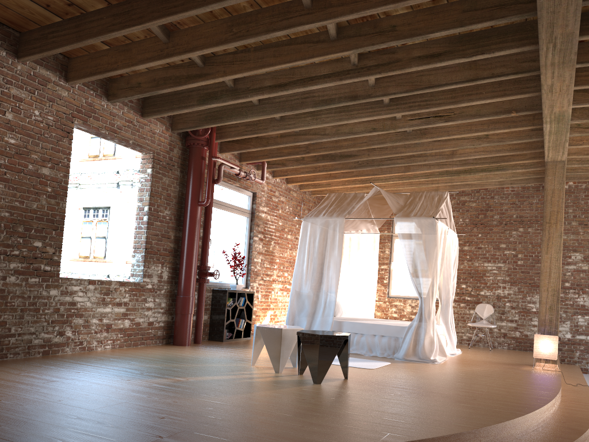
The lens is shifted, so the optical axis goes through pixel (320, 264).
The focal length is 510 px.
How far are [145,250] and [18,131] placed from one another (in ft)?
7.23

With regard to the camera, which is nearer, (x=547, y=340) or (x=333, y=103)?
(x=333, y=103)

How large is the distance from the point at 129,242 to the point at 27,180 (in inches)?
653

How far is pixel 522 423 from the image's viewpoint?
4.17 meters

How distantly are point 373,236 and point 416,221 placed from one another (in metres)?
2.23

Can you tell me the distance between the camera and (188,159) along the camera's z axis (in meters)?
7.54

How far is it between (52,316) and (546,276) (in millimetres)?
6698

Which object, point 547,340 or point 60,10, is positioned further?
point 547,340

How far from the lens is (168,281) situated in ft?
24.4

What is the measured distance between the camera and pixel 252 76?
20.1 ft

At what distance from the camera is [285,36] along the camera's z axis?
5215 mm

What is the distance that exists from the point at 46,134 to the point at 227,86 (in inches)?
83.7

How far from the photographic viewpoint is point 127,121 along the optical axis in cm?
661

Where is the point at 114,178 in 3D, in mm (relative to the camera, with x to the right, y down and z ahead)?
(-8894, -3745, 21907)

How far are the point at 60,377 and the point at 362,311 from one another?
611 cm

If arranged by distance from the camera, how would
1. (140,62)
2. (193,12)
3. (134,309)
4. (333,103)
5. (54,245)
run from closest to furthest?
(193,12), (140,62), (54,245), (333,103), (134,309)

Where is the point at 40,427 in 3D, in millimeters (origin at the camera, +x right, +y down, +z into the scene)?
(-1647, 963, 3000)

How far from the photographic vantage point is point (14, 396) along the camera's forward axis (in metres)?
3.71

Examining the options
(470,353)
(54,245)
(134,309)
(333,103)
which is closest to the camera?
(54,245)

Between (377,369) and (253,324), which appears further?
(253,324)

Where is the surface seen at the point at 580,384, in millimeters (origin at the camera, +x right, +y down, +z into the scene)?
(3720, 1700, 7236)

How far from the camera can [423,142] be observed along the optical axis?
26.9ft

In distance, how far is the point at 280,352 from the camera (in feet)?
18.1
